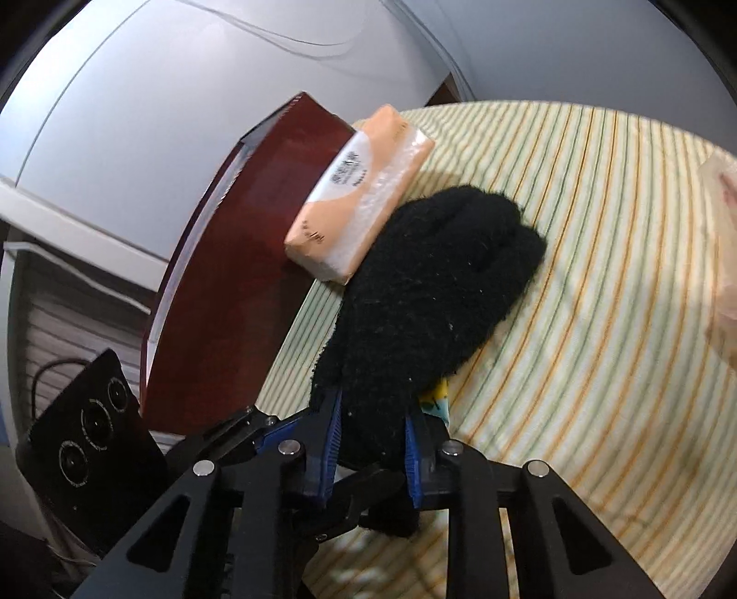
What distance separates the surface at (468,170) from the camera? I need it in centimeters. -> It's about 16.0 cm away.
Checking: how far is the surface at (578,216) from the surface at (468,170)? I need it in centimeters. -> Just about 8.2 cm.
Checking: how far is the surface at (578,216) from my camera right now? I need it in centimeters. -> I'd say 10.4 cm.
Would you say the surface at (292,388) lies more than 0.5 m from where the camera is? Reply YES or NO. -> NO
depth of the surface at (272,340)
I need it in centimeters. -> The surface at (272,340) sits about 22.2 cm away.
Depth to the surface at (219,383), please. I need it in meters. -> Somewhere near 0.201 m.
